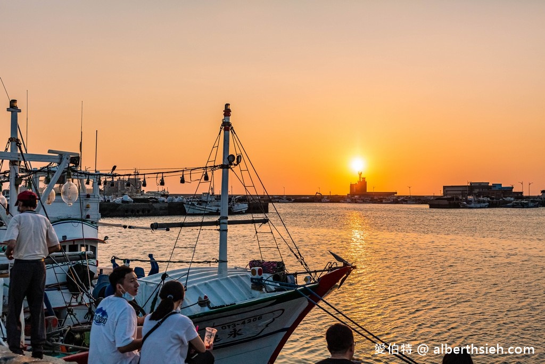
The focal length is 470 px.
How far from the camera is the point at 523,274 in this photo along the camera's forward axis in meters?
33.6

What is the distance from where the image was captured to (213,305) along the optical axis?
12.0 metres

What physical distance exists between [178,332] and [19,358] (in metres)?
2.86

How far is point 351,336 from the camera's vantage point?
191 inches

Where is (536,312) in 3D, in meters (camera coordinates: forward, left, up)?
(22.34, -12.49, -6.18)

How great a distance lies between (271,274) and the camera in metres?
13.7

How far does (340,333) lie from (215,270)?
981 cm

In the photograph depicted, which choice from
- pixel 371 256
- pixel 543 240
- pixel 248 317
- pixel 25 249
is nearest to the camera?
pixel 25 249

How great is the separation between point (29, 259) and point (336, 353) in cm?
476

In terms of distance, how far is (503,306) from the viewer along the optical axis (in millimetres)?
23516

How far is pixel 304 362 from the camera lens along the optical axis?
15375 mm

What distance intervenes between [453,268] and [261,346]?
27677 millimetres

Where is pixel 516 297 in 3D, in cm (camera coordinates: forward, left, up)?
(2570, -1330, -629)

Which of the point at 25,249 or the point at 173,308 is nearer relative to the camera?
the point at 173,308

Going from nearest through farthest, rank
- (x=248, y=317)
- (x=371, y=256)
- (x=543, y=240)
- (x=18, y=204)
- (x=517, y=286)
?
(x=18, y=204) → (x=248, y=317) → (x=517, y=286) → (x=371, y=256) → (x=543, y=240)

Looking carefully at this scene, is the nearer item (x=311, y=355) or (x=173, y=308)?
(x=173, y=308)

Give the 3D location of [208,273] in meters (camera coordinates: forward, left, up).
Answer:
(13.88, 1.87, -2.69)

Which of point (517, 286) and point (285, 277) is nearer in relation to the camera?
point (285, 277)

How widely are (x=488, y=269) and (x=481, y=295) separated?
11018 millimetres

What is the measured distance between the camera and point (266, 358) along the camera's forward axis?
12.9 m

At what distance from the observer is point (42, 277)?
7164 millimetres

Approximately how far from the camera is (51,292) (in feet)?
41.4

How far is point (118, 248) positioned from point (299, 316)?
137 ft
